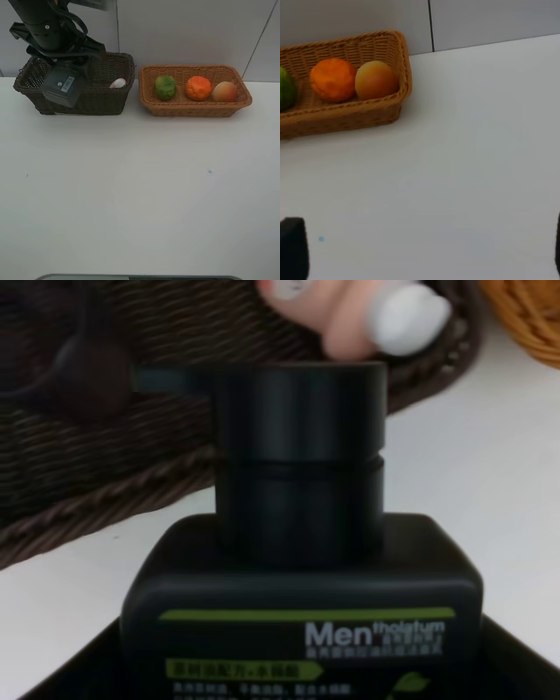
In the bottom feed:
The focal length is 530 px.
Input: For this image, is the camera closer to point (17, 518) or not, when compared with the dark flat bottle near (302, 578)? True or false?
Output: False.
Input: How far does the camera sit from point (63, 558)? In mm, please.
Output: 312 mm.
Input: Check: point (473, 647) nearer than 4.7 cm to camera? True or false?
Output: False.
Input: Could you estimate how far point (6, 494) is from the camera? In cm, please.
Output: 30.7 cm.
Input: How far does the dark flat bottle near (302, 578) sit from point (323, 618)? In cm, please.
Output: 0.8 cm.
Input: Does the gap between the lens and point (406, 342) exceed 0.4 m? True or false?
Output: False.
